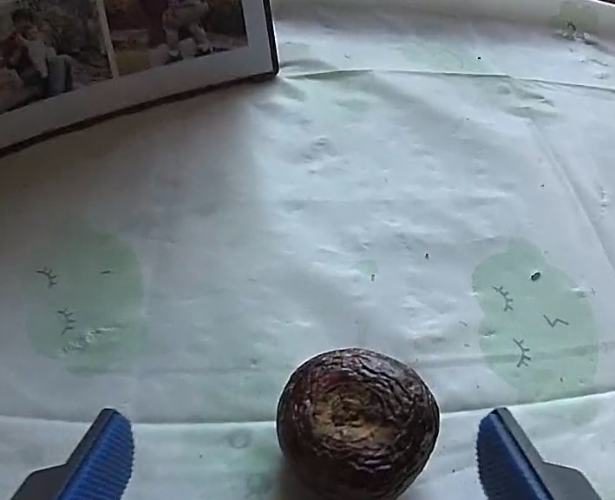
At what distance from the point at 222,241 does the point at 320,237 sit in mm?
35

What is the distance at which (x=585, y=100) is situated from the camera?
0.265 m

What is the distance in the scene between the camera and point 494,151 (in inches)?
8.93

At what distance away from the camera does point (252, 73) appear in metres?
0.264

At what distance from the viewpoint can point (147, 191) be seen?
0.207 metres

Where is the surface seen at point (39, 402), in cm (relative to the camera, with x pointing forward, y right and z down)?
(14.2, -8.1, 4.5)

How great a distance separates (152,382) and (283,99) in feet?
0.512

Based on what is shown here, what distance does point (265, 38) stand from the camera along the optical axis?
0.259 meters

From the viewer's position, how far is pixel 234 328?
16.2cm

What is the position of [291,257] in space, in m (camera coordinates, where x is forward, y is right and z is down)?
(0.182, -0.005, 0.002)

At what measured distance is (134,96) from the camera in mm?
245

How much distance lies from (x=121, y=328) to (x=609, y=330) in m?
0.163

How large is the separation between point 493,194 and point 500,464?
0.134 m

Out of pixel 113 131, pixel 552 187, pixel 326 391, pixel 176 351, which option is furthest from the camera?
pixel 113 131

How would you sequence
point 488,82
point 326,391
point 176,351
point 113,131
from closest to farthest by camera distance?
point 326,391, point 176,351, point 113,131, point 488,82

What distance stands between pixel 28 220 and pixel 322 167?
0.123 m

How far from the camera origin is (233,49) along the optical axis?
0.255m

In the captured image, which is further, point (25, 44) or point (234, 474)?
point (25, 44)

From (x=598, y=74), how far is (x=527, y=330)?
220mm

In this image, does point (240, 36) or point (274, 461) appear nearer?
point (274, 461)

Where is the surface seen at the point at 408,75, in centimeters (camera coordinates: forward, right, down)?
(26.9, 5.4, -9.2)

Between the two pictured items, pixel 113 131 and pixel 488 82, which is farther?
pixel 488 82

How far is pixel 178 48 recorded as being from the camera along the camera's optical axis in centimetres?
24.3
